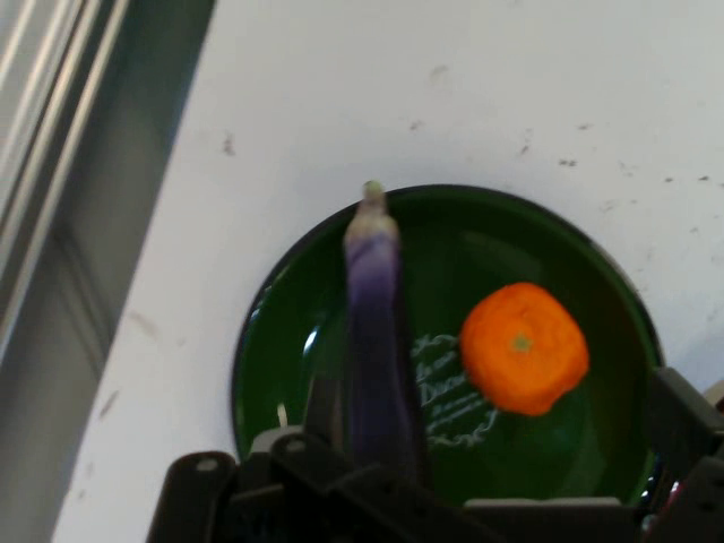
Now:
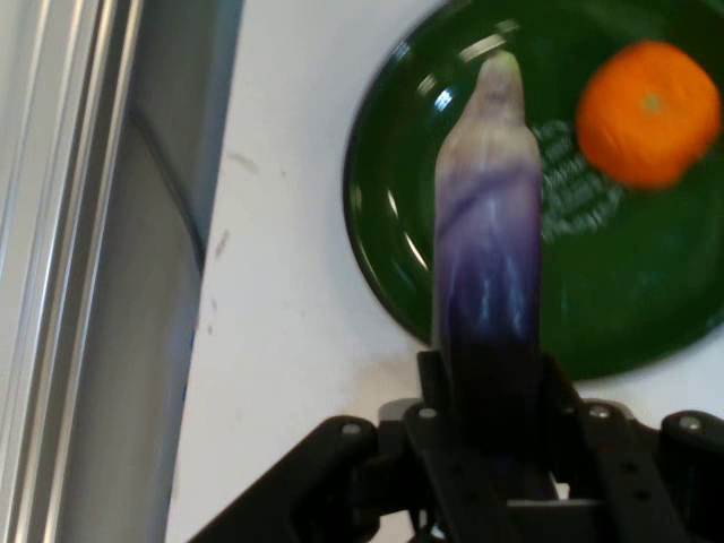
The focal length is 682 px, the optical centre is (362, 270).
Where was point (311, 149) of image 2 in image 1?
[213, 322]
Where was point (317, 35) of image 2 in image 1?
[235, 212]
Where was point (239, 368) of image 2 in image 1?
[103, 542]
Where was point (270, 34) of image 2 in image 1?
[191, 204]
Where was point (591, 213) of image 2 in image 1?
[468, 428]
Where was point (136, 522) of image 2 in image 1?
out of view
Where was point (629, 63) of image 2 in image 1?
[505, 302]
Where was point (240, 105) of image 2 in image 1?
[151, 268]
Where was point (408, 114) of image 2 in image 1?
[308, 305]
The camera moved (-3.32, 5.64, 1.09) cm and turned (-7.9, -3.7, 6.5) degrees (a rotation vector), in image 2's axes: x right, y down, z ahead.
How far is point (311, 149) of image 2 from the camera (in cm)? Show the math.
Same point in image 1: (213, 322)
Lens distortion: small
Corrected for the turn = (213, 322) rotated by (7.9, 3.7, -6.5) degrees = (260, 242)
Shift in y = 242 − 149 = 93 px
Pixels from centre = 242 − 270 = -28 px
Depth = (focal length × move down − pixels from centre × move ahead) / shift = (682 × 5.64 − (-28) × 1.09) / 93 = (3846.48 − (-30.52)) / 93 = 3877 / 93 = 41.7 cm
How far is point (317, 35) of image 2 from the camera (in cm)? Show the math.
Same point in image 1: (235, 212)
Lens distortion: small
Corrected for the turn = (235, 212) rotated by (7.9, 3.7, -6.5) degrees = (267, 129)
Shift in y = 129 − 35 = 94 px
Pixels from centre = 129 − 270 = -141 px
Depth = (focal length × move down − pixels from centre × move ahead) / shift = (682 × 5.64 − (-141) × 1.09) / 94 = (3846.48 − (-153.69)) / 94 = 4000.17 / 94 = 42.6 cm
